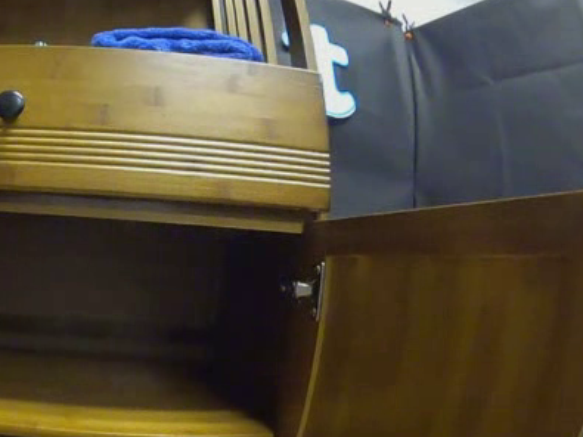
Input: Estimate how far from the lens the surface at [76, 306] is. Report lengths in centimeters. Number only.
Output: 65.5
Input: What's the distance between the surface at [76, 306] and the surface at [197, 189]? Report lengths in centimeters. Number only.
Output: 41.4
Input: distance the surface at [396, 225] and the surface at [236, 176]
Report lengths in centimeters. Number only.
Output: 14.2
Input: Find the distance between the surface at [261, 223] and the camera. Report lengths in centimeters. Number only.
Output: 41.7
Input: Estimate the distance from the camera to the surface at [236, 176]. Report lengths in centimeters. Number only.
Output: 39.4
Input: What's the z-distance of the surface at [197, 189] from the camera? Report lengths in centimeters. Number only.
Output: 37.7
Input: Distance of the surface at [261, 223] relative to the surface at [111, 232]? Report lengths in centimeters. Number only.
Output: 37.5
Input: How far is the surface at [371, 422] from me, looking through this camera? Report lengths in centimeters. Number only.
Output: 31.7
